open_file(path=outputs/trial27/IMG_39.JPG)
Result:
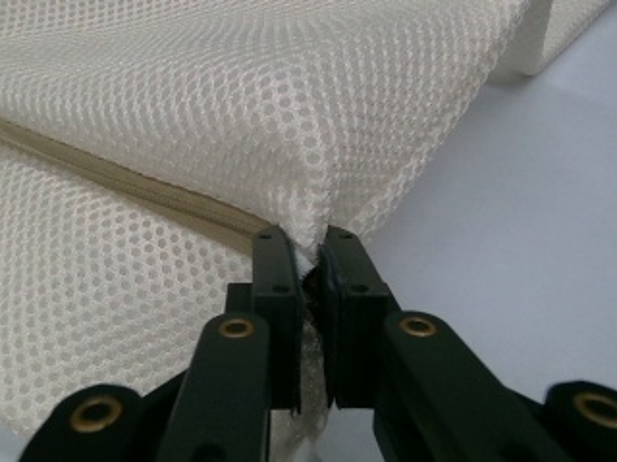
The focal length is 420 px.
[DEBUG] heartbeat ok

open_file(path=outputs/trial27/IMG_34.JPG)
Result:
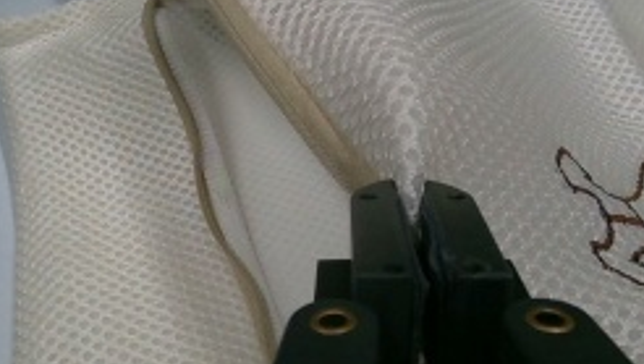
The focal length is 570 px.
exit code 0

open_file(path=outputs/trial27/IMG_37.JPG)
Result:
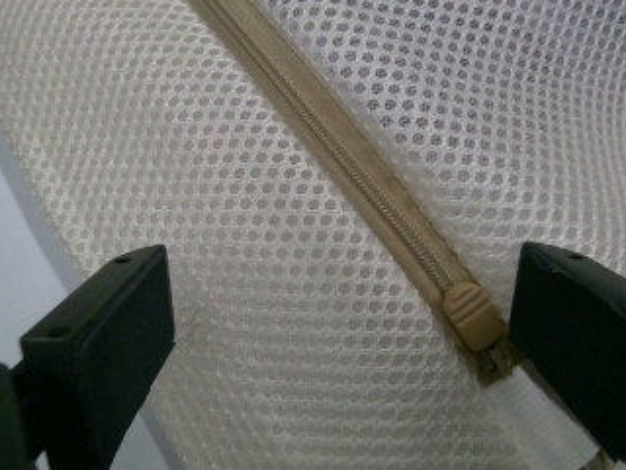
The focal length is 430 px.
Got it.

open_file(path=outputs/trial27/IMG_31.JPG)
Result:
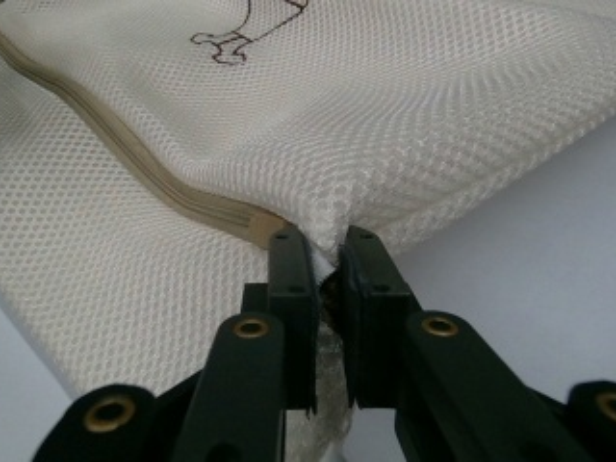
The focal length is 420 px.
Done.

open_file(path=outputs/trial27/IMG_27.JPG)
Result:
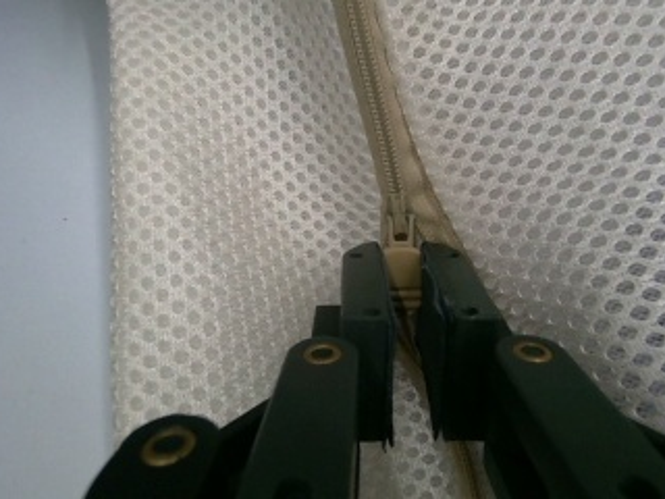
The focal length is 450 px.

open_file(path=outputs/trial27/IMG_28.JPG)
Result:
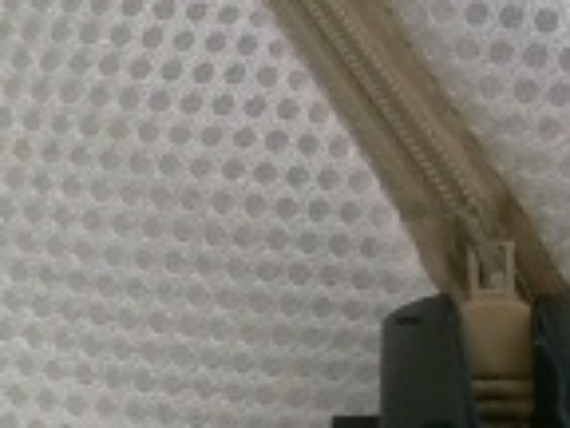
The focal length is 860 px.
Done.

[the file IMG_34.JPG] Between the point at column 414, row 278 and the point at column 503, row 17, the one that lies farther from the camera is the point at column 503, row 17.
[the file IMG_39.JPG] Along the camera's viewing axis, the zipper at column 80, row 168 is 15.2 cm out.
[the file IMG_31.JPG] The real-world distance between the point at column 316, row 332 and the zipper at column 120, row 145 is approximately 17.3 cm.
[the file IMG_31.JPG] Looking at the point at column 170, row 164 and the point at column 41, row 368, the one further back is the point at column 170, row 164.
